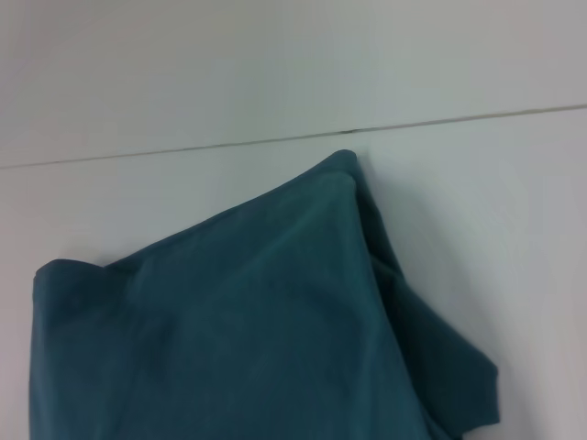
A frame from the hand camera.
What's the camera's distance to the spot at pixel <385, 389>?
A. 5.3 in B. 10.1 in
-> B. 10.1 in
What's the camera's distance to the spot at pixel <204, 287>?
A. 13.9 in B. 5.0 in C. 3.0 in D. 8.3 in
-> A. 13.9 in
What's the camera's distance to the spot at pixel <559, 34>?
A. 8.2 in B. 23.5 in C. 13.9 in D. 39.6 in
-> C. 13.9 in
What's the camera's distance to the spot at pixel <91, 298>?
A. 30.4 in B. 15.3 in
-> B. 15.3 in
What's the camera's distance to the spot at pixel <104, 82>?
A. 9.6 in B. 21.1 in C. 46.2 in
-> B. 21.1 in
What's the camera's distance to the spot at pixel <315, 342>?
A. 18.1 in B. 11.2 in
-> B. 11.2 in
